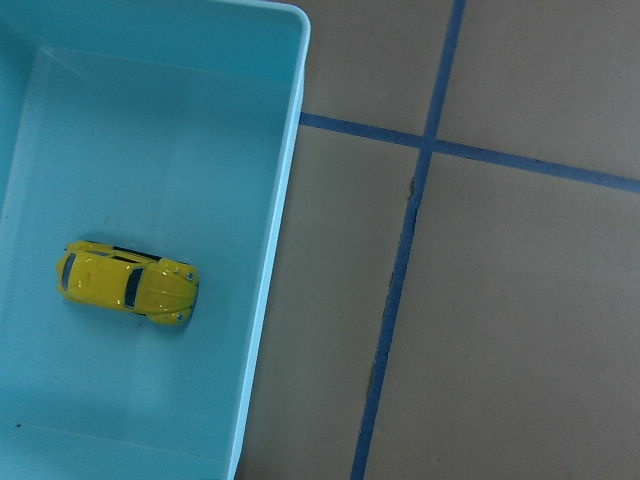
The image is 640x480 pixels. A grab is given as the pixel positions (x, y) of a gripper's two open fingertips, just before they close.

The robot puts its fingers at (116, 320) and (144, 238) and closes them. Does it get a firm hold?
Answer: Yes

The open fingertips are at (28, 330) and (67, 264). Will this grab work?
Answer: No

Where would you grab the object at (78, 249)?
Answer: [[119, 319], [142, 240]]

